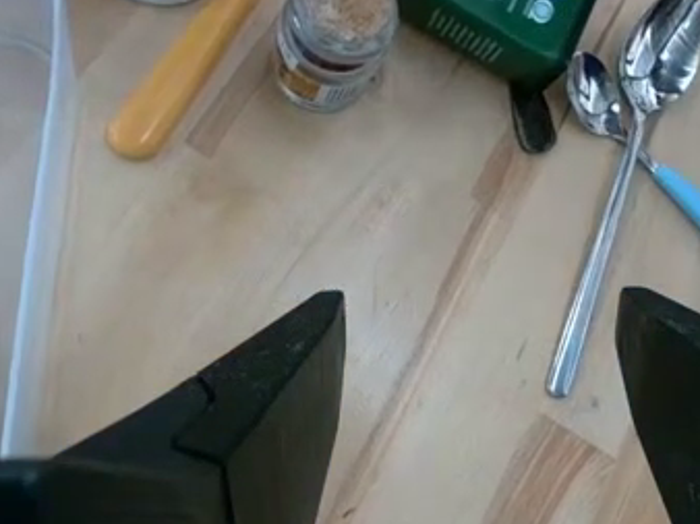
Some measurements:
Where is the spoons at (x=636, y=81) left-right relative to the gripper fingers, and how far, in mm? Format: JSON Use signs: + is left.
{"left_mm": -89}
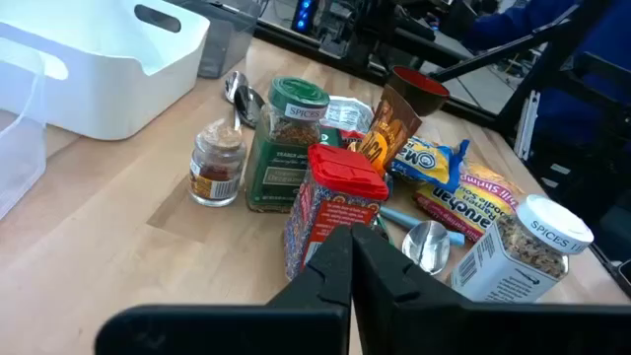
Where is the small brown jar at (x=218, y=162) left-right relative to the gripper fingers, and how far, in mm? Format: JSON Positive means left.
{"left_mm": 84}
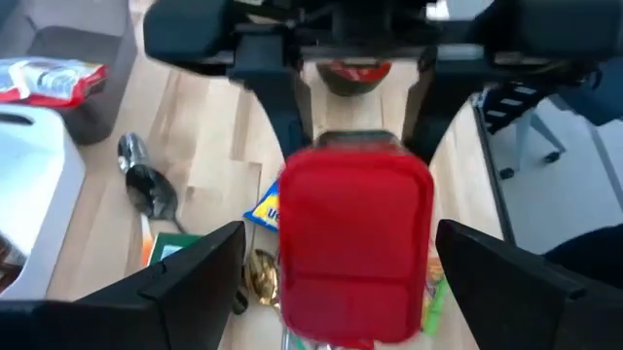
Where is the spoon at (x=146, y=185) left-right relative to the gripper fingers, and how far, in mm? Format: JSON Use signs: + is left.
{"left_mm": 196}
